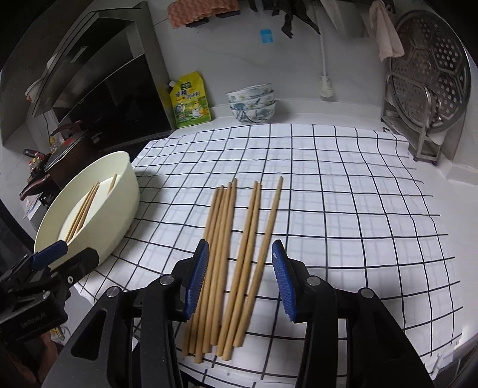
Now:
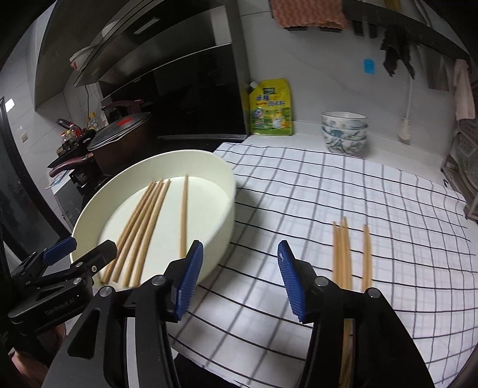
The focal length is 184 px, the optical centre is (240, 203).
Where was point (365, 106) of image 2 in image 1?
[277, 75]
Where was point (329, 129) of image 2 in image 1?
[232, 104]
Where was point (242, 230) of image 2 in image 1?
[146, 208]
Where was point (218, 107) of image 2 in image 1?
[145, 111]
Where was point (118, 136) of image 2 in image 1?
[63, 154]
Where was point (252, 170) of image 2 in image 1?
[166, 158]
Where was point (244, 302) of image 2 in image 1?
[138, 263]
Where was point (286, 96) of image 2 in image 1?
[200, 86]
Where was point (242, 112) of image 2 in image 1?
[164, 110]
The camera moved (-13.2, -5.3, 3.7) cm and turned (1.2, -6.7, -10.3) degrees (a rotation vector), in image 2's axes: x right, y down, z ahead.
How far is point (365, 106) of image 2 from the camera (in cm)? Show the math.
Same point in image 1: (277, 75)
Lens distortion: too large to triangulate
Estimated depth ≈ 36.4 cm
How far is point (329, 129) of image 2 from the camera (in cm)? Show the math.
Same point in image 1: (232, 104)
Lens distortion: too large to triangulate
Estimated depth ≈ 35.7 cm
